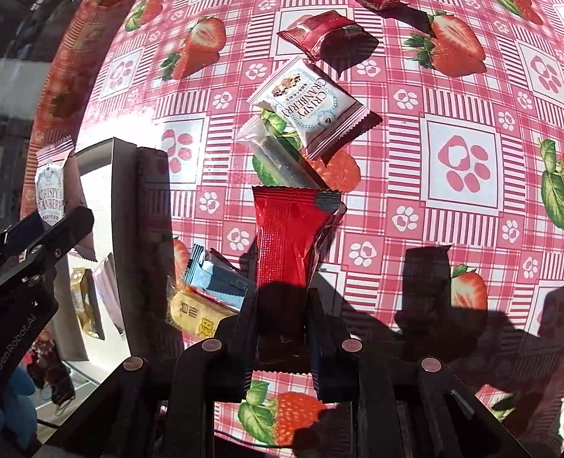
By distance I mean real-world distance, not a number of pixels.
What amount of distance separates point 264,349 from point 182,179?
0.596 feet

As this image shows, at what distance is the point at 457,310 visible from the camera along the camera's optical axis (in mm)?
167

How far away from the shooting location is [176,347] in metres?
0.254

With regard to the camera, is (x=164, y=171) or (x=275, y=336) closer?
(x=275, y=336)

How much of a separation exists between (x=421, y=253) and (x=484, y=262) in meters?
0.058

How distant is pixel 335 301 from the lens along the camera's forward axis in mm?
196

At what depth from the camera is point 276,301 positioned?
0.330 ft

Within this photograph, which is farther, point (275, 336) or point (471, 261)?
point (471, 261)

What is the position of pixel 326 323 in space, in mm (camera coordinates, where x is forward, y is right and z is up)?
(88, 16, -34)

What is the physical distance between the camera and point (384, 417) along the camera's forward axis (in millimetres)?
45

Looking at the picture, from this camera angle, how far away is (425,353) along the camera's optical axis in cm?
17.8

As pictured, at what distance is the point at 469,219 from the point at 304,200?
14.3 cm

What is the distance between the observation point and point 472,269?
16.1cm

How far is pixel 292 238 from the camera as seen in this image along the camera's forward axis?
0.333 feet

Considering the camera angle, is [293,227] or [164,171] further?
[164,171]

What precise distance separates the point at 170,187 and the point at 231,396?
0.213 metres

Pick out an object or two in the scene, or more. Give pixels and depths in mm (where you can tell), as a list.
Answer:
- clear-wrapped bar (279, 161)
- red foil packet (289, 236): 101 mm
- yellow snack bar (195, 315)
- blue wrapper (216, 278)

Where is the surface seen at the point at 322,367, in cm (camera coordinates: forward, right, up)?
(7.0, 1.2, -4.2)
